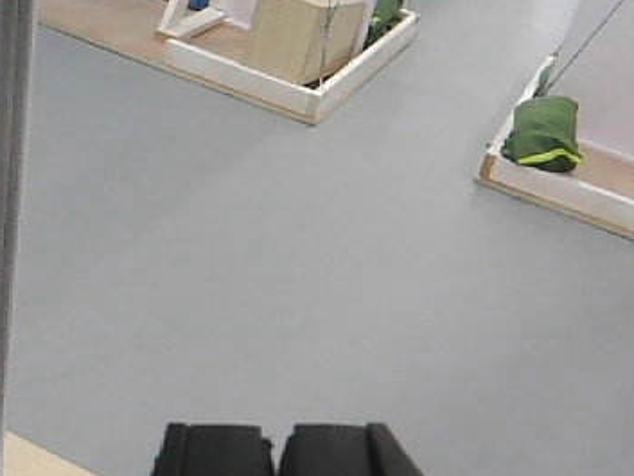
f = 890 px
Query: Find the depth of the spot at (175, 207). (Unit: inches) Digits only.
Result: 81.1
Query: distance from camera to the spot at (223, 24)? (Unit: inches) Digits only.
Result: 123.0
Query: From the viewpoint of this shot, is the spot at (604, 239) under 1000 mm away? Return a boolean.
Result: false
